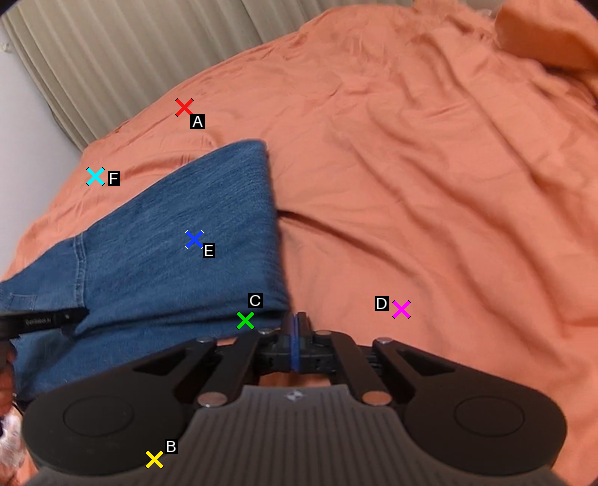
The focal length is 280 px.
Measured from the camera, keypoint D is 0.140m away.
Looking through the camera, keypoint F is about 0.505m away.
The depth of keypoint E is 0.226m.
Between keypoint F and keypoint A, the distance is 0.272m.
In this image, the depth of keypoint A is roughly 0.583m.
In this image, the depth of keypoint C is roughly 0.164m.
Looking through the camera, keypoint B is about 0.036m away.
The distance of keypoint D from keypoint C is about 0.091m.
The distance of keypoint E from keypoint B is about 0.206m.
